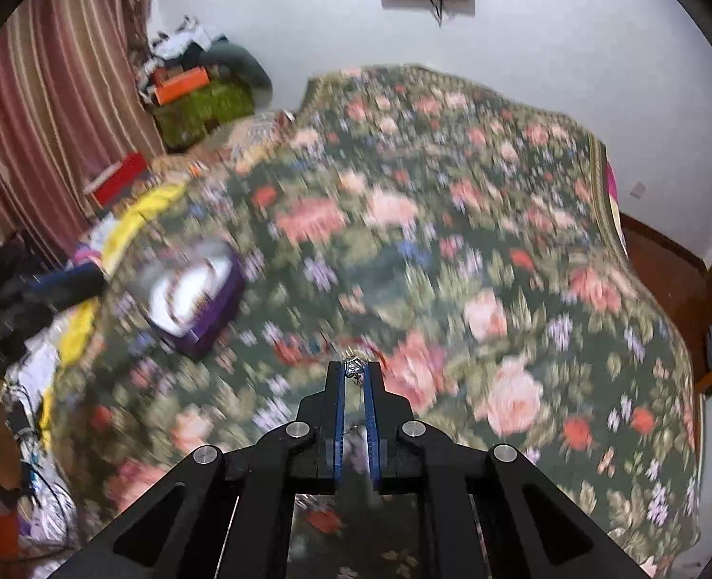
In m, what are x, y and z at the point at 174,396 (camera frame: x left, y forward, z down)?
(0.135, 0.179, 0.078)

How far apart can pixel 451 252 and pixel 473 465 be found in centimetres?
18.1

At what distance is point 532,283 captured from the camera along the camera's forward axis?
206 millimetres

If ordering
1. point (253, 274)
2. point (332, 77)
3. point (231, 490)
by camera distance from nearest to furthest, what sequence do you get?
point (231, 490) < point (253, 274) < point (332, 77)

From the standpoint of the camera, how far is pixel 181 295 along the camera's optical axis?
212 millimetres

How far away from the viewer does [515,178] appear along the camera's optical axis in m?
0.473

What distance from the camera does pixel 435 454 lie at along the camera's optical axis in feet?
0.220

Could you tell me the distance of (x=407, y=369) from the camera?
0.641 ft

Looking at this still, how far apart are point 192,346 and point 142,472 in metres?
0.106

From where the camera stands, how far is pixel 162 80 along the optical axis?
1009 millimetres

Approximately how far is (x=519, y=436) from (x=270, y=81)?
74.27 inches

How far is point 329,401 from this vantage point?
91mm

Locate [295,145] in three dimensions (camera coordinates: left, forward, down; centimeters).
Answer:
(11.2, 50.4, -27.2)

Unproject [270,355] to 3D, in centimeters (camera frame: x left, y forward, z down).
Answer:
(6.2, 20.7, 4.8)

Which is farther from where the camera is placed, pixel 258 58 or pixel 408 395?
pixel 258 58

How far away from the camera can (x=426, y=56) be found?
103.3 cm

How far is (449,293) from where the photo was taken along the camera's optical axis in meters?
0.210

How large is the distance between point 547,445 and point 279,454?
139mm

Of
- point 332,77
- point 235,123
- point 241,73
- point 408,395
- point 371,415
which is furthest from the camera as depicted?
point 241,73

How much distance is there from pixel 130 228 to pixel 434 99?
0.704 metres

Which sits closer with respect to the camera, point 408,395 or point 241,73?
point 408,395

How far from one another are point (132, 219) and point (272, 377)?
46.2 cm

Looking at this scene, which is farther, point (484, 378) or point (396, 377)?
point (396, 377)
